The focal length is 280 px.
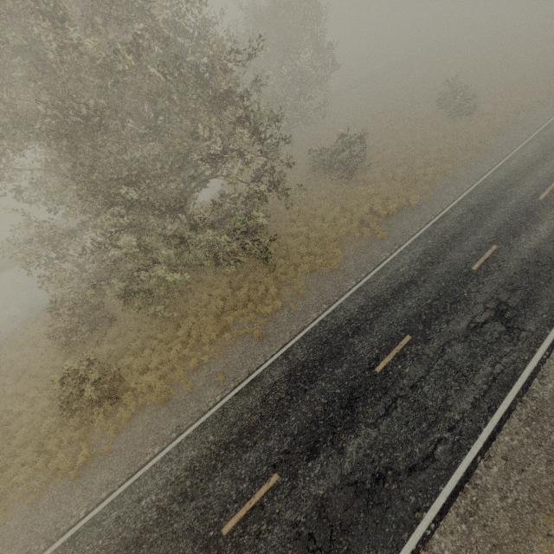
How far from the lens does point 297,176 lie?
87.7 ft

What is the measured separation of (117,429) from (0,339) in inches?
573

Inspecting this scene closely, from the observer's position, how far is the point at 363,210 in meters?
20.1

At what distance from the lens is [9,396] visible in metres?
14.9

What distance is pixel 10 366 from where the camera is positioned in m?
16.5

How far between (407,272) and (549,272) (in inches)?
229

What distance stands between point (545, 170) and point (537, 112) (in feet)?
39.7

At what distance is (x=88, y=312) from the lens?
15.8 meters

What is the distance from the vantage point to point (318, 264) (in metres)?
16.6

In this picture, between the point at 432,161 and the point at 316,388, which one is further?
the point at 432,161

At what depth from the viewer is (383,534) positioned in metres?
7.75

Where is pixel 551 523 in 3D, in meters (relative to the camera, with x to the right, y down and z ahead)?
(7.25, 6.50, 7.31)

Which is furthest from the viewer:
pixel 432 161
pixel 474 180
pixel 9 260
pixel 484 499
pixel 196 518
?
pixel 9 260

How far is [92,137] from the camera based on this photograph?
422 inches

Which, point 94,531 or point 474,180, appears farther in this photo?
point 474,180

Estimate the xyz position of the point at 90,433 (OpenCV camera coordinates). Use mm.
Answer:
(-8307, 6958, 12336)

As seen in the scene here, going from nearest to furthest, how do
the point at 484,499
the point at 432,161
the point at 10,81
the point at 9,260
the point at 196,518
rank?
the point at 484,499
the point at 196,518
the point at 10,81
the point at 432,161
the point at 9,260

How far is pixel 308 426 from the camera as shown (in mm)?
10141

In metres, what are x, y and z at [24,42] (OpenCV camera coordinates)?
(-7.46, -6.92, 8.19)

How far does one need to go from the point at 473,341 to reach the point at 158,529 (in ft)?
42.9

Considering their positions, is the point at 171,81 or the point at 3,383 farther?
the point at 3,383

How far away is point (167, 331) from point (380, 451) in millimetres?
11532
